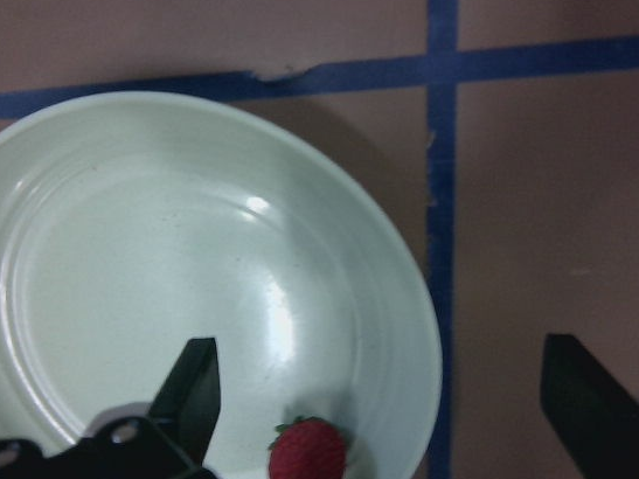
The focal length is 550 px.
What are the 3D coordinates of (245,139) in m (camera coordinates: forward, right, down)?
(0.179, -0.024, -0.033)

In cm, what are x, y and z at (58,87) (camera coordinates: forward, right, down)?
(20.3, -9.6, -5.6)

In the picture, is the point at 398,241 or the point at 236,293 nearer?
the point at 398,241

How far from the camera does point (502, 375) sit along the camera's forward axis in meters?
0.213

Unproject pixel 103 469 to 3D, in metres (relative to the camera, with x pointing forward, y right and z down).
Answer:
(0.092, -0.035, 0.038)

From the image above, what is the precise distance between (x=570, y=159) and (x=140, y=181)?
151 mm

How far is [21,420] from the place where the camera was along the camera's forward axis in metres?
0.243

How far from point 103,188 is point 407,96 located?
0.115 metres

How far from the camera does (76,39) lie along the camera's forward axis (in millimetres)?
196

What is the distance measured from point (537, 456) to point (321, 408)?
0.091 m

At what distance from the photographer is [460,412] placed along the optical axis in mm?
222

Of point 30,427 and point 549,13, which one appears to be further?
point 30,427

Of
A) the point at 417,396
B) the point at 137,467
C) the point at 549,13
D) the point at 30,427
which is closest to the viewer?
the point at 137,467

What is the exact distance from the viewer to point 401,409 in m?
0.205

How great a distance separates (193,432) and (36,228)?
5.11 inches

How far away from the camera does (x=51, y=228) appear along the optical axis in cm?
21.3

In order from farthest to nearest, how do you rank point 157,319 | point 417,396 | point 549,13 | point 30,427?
1. point 30,427
2. point 157,319
3. point 417,396
4. point 549,13

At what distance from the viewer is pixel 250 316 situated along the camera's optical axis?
216 mm

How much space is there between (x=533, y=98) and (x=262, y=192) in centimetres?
9.7

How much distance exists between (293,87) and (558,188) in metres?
0.098

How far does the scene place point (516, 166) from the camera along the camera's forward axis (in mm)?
185

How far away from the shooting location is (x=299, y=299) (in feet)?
0.685

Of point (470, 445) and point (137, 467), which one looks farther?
point (470, 445)
